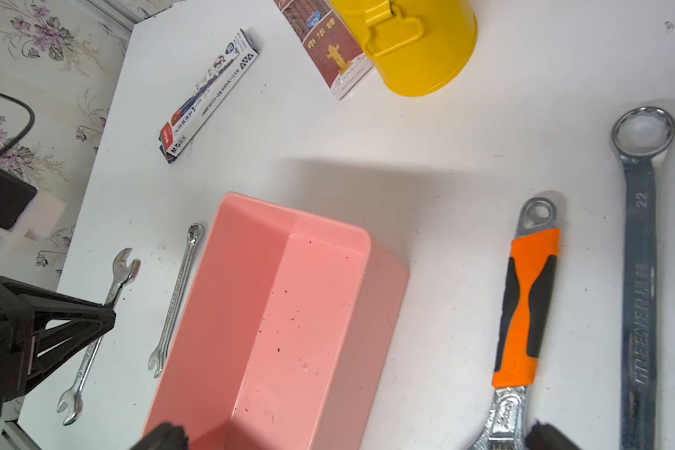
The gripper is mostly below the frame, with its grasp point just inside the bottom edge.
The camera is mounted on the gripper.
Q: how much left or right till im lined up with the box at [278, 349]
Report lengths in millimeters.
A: left: 64 millimeters
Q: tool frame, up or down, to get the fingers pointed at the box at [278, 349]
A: down
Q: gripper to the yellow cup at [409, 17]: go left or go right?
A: right
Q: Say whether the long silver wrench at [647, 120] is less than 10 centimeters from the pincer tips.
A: no
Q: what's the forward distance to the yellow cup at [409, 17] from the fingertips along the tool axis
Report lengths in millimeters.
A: ~219 millimeters
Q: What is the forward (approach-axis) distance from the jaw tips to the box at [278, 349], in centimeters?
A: ~19 centimeters
